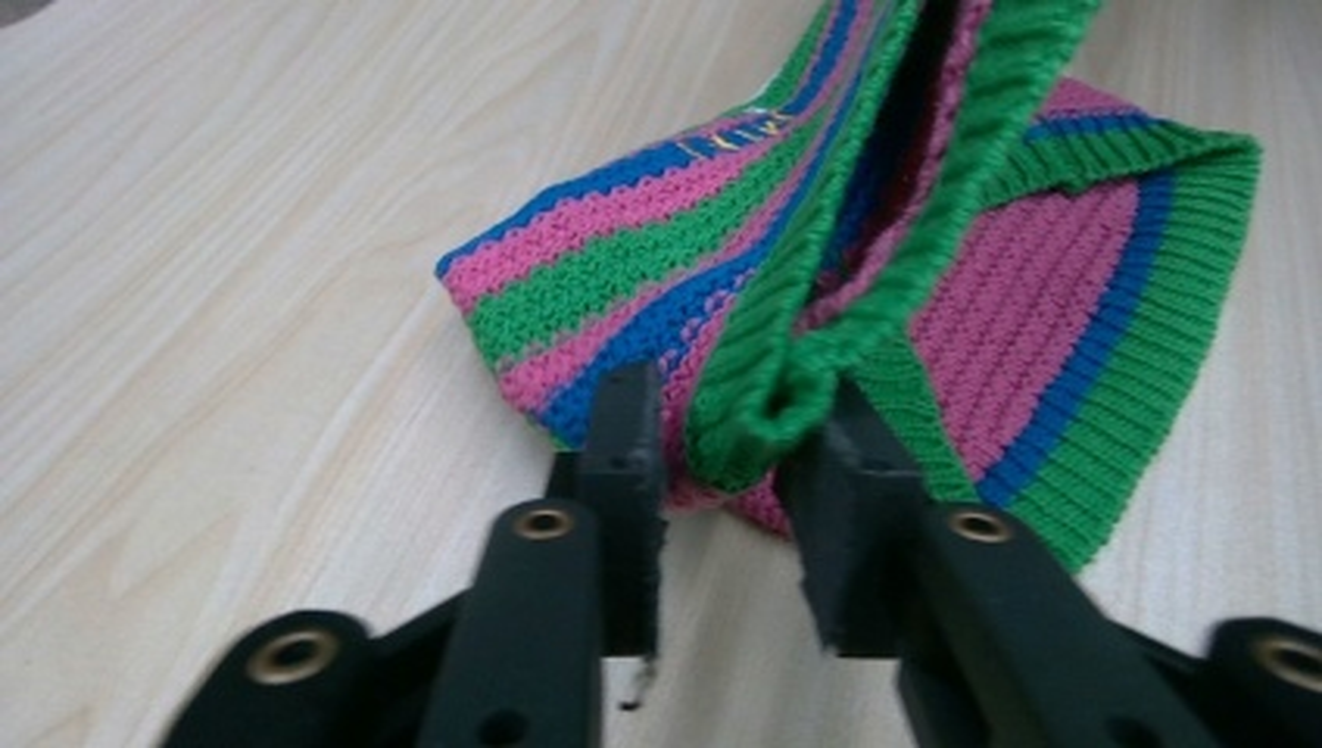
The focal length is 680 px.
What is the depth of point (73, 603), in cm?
14.1
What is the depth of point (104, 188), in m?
0.221
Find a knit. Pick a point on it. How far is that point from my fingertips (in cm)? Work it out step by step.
Where the fingertips would meet: at (722, 412), depth ≈ 11.2 cm
Knit: at (933, 229), depth ≈ 9.4 cm
Ahead = object depth − fingertip depth = 9.4 − 11.2 = -1.8 cm
Right of the fingertips ≈ 2.8 cm
Down from the fingertips ≈ -2.7 cm
Straight-line distance = √(ahead² + right² + down²) = √((-1.8)² + 2.8² + (-2.7)²) = 4.3 cm
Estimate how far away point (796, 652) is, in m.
0.123
